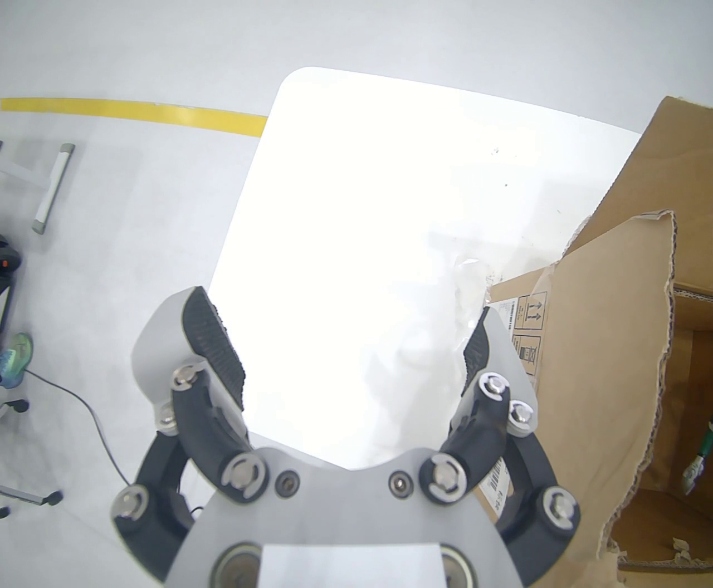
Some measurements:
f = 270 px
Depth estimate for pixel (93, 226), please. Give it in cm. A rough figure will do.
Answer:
118 cm
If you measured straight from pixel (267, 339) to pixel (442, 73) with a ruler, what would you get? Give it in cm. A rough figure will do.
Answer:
129 cm
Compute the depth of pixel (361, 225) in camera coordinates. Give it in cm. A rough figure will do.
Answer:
40 cm
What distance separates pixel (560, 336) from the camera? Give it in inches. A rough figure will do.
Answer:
8 in
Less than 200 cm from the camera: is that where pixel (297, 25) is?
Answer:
yes
